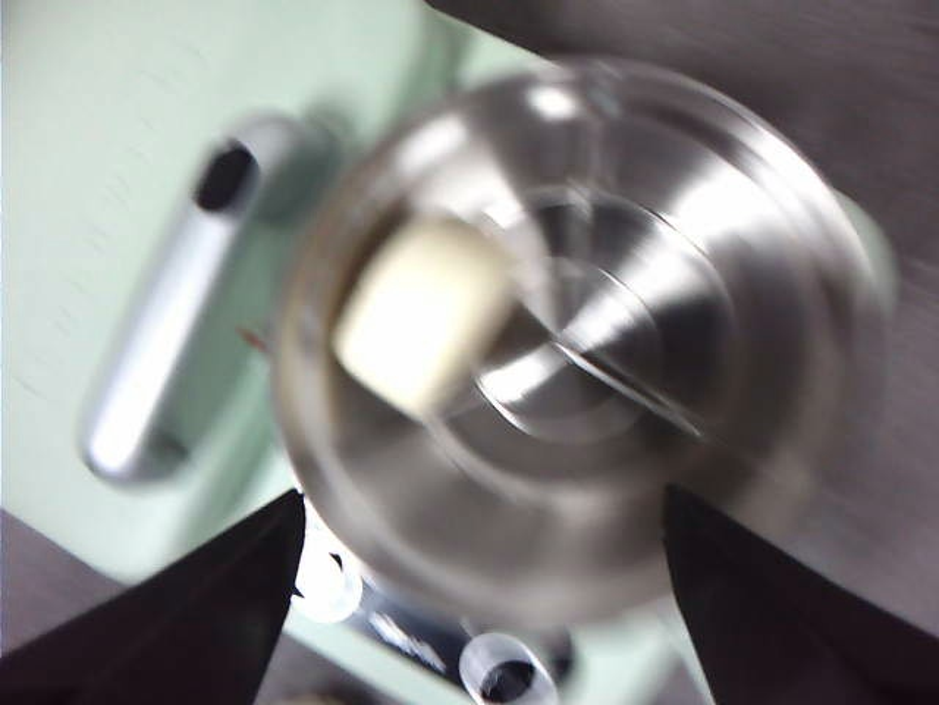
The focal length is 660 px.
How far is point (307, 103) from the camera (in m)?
0.23
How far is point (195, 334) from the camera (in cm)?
20.6
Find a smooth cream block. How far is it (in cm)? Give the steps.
Location: (429, 304)
Edges: (370, 388), (479, 231)
Apparent span = sqrt((479 - 370)^2 + (388 - 231)^2) = 191 px
True span ≈ 5.6 cm
Distance = focal length * true span / apparent span = 660 * 5.6 / 191 = 19.4 cm
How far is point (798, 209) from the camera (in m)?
0.16
